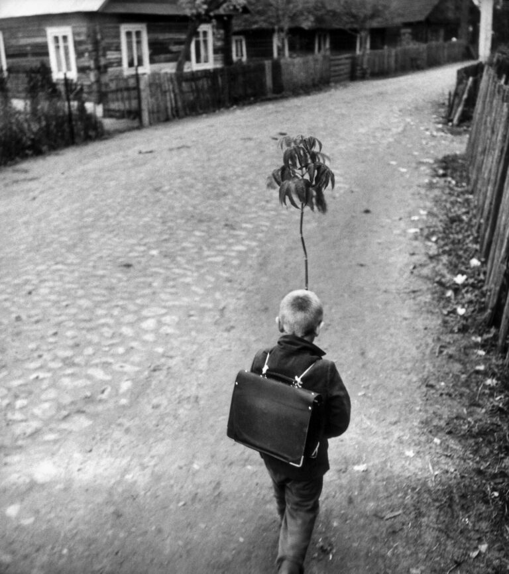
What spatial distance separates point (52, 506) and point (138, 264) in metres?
3.81

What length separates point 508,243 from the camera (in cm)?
528

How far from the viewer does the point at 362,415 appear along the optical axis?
469 cm

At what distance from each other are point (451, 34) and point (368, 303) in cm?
4566

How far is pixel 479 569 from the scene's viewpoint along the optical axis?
336cm

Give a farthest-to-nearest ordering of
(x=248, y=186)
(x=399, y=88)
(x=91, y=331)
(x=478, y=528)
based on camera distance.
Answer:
(x=399, y=88), (x=248, y=186), (x=91, y=331), (x=478, y=528)

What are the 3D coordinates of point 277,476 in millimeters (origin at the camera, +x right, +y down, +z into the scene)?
(112, 929, 3271)

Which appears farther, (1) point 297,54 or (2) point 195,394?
(1) point 297,54

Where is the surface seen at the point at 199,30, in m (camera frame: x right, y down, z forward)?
(-1.94, -9.13, 23.77)

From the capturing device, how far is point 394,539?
355cm

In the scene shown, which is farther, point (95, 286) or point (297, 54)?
point (297, 54)

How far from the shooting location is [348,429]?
4.55 meters

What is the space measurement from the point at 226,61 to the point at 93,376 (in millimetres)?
22093

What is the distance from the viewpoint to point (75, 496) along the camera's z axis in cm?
389

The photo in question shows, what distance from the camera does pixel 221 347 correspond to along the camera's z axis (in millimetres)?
5613

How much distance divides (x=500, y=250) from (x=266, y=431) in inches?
130

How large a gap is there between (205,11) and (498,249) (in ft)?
53.9

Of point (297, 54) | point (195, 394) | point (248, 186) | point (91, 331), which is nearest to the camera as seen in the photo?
point (195, 394)

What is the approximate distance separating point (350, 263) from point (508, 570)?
14.0 feet

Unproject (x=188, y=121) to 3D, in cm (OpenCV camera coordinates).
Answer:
(-168, -420, 1698)

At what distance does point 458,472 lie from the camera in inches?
159

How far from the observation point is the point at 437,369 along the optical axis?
5.25 meters

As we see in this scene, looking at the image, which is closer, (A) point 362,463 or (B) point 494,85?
(A) point 362,463
